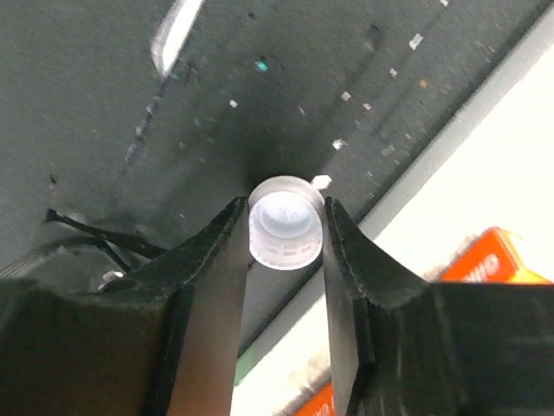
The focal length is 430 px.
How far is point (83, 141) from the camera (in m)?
0.143
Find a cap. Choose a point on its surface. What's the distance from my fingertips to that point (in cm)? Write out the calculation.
Where the fingertips would meet: pixel (285, 208), depth ≈ 14.9 cm
Cap: pixel (286, 206), depth ≈ 14.3 cm
Forward = object depth - fingertip depth = 14.3 - 14.9 = -0.6 cm
Right of the fingertips ≈ 0.1 cm
Down from the fingertips ≈ -0.1 cm
Straight-line distance = √(forward² + right² + down²) = √((-0.6)² + 0.1² + (-0.1)²) = 0.6 cm
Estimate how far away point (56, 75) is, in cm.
13.1
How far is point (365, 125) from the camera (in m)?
0.148
